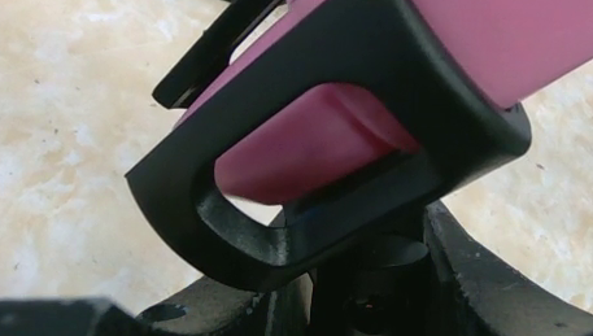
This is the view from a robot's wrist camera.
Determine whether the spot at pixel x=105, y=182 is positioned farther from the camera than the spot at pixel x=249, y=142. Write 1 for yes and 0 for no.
1
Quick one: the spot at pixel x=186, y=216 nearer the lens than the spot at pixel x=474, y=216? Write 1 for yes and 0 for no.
1
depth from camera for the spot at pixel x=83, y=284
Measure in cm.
It's 24.7 cm away.
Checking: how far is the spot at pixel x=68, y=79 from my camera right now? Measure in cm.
The spot at pixel x=68, y=79 sits about 29.0 cm away.
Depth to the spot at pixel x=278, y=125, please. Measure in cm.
Estimated at 7.1 cm.
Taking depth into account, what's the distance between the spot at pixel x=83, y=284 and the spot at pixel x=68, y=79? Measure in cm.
Around 10.5 cm, point to point.
